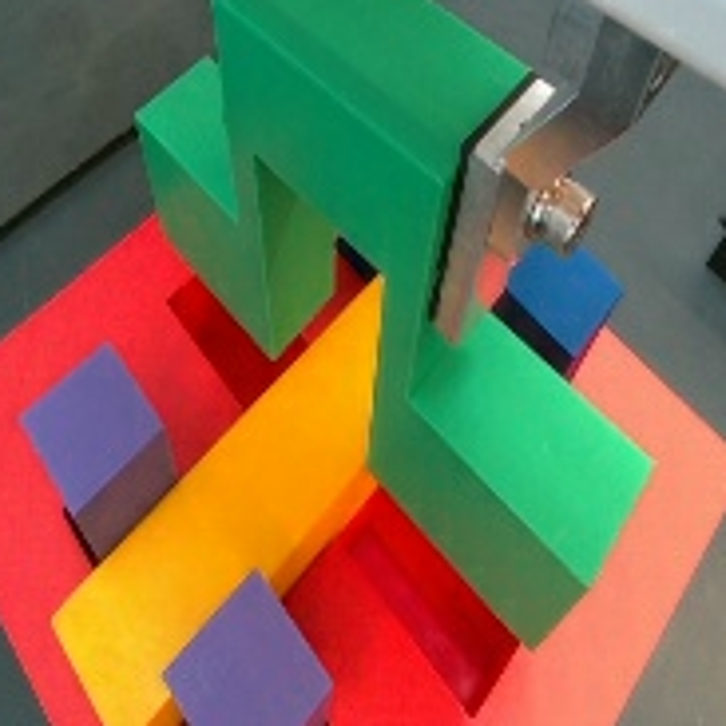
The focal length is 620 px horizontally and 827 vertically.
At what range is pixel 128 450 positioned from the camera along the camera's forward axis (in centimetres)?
16.8

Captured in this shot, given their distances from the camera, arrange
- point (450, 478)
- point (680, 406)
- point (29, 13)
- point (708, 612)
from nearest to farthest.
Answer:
point (450, 478), point (680, 406), point (708, 612), point (29, 13)

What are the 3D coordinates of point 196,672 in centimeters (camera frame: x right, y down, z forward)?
(-4.0, 5.5, 14.8)

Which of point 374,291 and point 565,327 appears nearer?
point 565,327

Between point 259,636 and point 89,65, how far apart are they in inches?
11.11

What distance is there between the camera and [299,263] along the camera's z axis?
0.19 metres

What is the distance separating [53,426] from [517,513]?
12.5 cm

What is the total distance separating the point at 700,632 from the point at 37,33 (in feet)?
1.27

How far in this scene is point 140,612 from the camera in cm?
17.9

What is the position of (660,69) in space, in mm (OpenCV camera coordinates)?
(42, -31, 90)

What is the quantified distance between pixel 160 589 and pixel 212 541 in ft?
0.06

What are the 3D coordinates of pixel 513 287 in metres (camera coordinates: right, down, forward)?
(0.048, -0.018, 0.205)

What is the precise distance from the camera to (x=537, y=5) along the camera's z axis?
1.454 ft

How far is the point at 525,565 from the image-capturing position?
155 millimetres

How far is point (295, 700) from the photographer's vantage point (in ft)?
0.48

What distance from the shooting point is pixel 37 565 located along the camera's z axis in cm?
20.6

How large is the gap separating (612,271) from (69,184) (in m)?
0.31

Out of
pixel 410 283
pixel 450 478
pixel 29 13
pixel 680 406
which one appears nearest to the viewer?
pixel 410 283

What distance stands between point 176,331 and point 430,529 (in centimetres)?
12.2

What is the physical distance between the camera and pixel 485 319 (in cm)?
16.9

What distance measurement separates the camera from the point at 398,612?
0.26m

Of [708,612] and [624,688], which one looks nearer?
[624,688]
